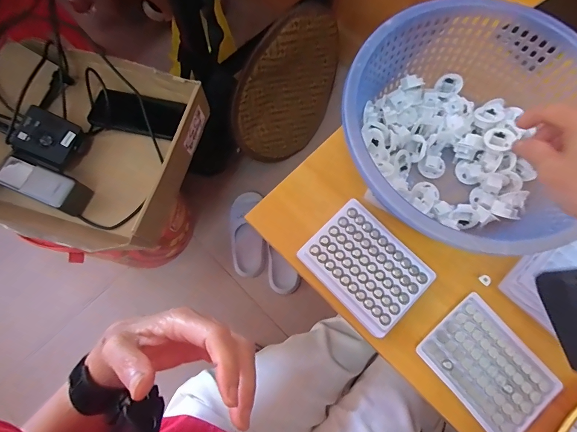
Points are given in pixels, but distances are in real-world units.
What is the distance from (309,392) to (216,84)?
0.587m

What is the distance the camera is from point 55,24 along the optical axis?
58.5cm

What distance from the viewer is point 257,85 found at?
742 mm

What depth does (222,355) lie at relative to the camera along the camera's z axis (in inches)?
8.07

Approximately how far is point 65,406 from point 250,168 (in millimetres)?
760

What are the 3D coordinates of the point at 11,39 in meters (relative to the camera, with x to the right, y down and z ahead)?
(-0.449, -0.286, 0.541)

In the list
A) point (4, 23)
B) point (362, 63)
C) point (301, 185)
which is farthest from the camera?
point (4, 23)

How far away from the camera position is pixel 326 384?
528 mm

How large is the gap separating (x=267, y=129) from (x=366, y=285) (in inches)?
22.37

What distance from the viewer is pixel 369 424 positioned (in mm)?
498

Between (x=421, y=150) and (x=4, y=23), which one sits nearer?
(x=421, y=150)

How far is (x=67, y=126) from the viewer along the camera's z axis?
0.540 metres

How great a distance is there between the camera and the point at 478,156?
424 mm

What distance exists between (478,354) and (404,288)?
4.23 inches

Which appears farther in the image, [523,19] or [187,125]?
[187,125]

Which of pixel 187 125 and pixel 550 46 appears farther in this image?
pixel 187 125

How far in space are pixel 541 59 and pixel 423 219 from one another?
0.250 m

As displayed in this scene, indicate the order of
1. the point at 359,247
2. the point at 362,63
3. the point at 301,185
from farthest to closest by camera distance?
the point at 301,185 → the point at 359,247 → the point at 362,63

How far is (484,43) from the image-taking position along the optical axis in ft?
1.347

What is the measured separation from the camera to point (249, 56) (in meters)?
0.671

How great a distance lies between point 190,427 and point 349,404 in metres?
0.251

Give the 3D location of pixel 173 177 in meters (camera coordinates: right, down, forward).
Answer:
(-0.179, -0.059, 0.523)

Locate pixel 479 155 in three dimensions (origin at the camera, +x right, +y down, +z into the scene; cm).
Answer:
(23.6, -7.5, 42.3)
